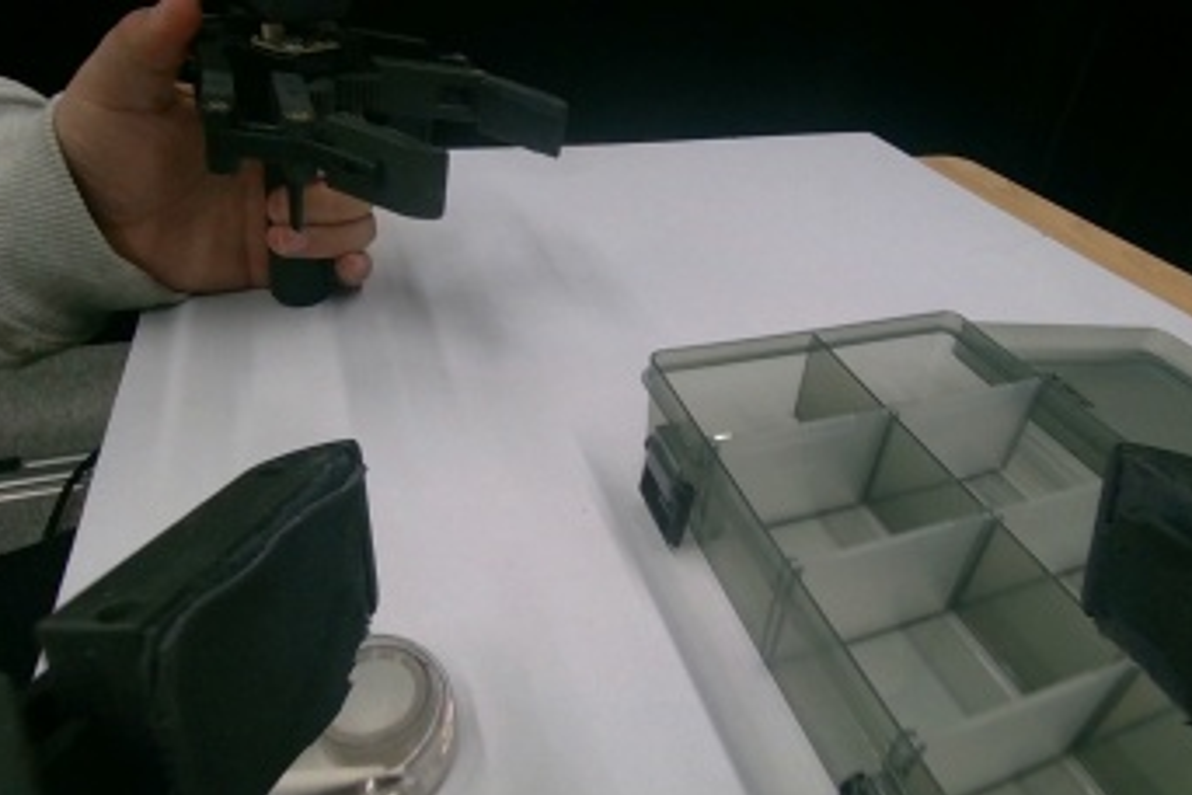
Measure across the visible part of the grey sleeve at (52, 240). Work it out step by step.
Actual span ~ 10.1 cm
Edge pixels: (52, 102), (52, 350)
Apparent span = 350 - 102 = 248 px
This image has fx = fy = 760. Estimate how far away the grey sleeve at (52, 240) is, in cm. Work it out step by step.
Depth = focal length * actual span / apparent span = 760 * 10.1 / 248 = 31.0 cm
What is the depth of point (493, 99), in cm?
31.1
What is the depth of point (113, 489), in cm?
24.0
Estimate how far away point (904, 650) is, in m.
0.216
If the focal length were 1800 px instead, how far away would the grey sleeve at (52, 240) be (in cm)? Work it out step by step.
Depth = focal length * actual span / apparent span = 1800 * 10.1 / 248 = 73.3 cm
